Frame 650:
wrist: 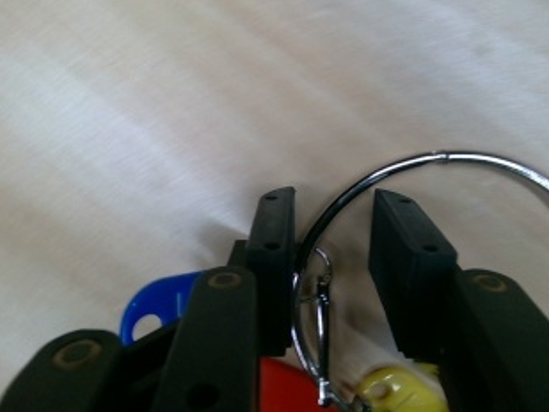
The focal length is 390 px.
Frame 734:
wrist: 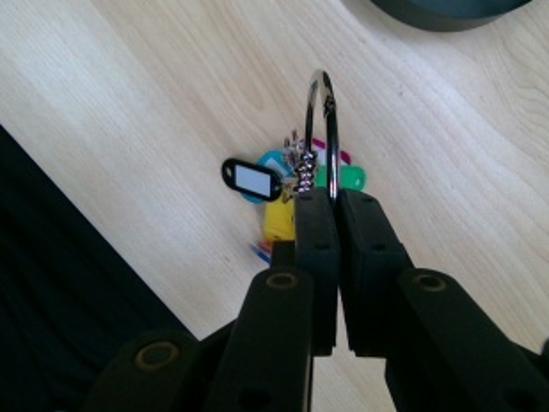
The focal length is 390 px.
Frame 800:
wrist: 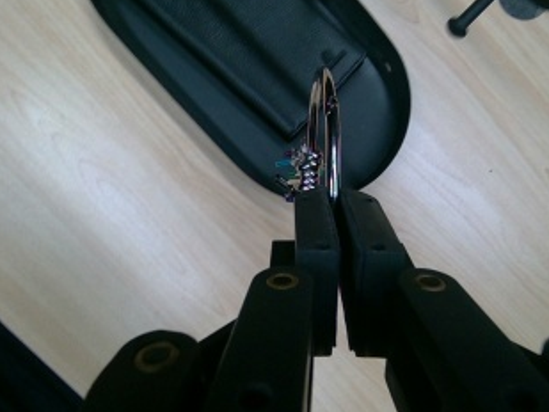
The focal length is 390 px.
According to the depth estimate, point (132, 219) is 32.4 cm from the camera.
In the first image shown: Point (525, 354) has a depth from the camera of 5.1 cm.
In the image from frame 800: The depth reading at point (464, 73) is 32.0 cm.
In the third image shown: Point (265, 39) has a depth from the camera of 31.6 cm.
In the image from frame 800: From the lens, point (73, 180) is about 32.3 cm away.
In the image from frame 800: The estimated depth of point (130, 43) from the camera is 31.5 cm.
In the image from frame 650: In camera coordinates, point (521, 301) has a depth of 6.2 cm.
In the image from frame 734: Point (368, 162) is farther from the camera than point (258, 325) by 19.3 cm.
